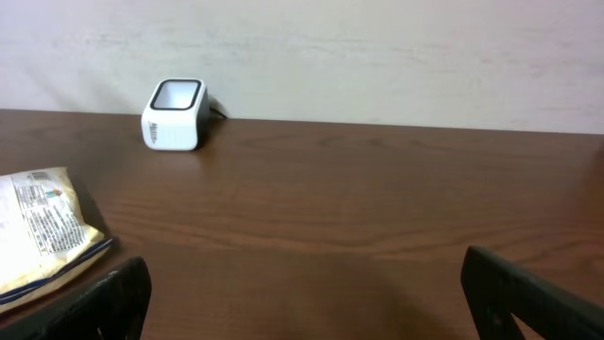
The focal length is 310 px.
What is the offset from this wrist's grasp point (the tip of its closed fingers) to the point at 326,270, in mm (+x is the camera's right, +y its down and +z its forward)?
(26, 63, 200)

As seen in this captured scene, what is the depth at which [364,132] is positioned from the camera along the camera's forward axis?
557 millimetres

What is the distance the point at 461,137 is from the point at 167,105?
19.99 inches

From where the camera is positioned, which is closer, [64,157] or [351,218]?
[351,218]

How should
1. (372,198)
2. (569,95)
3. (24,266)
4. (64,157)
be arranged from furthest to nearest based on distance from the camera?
(569,95) → (64,157) → (372,198) → (24,266)

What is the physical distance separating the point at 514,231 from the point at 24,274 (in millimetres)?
478

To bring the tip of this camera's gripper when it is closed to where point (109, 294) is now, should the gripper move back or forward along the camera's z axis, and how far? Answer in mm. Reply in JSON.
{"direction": "back", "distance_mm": 20}

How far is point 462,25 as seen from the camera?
0.49 metres

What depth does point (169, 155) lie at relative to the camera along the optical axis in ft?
1.57

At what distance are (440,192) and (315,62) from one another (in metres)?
0.30

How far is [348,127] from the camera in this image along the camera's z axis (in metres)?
0.58

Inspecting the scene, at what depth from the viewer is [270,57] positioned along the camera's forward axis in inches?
21.24

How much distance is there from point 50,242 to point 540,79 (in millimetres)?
721

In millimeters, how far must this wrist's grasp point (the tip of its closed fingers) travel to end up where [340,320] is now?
183

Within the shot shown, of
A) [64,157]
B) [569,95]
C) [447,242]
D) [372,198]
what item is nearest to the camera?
[447,242]

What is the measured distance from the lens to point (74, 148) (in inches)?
19.37

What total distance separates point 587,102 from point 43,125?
38.94 inches

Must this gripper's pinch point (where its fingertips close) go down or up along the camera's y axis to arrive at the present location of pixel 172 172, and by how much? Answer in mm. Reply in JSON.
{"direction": "up", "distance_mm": 30}

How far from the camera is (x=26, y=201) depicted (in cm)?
31.4

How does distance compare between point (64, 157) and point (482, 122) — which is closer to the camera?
point (64, 157)

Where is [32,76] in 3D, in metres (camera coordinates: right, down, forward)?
(-0.520, -0.181, 0.592)

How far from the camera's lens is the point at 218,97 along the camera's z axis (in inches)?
23.06

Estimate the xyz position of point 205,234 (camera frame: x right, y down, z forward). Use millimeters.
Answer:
(-102, 72, 333)

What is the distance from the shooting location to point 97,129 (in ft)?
1.81

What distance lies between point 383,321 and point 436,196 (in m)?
0.20

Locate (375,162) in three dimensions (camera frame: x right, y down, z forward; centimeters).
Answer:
(11.6, -0.9, 46.9)

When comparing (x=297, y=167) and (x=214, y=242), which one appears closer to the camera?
(x=214, y=242)
